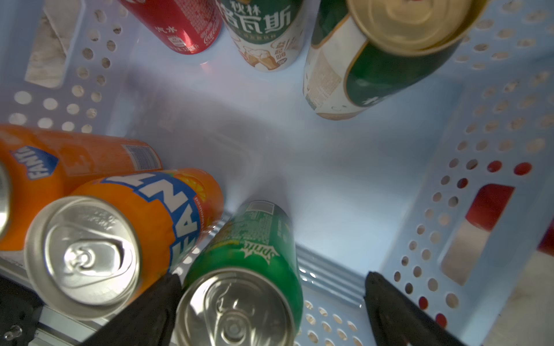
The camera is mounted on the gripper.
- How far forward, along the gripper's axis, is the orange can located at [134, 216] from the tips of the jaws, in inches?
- 0.3 inches.
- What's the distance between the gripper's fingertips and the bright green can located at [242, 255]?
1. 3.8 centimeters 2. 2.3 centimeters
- 2.
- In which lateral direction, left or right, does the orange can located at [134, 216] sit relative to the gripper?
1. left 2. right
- 1.
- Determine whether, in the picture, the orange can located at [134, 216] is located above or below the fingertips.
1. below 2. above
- 2.
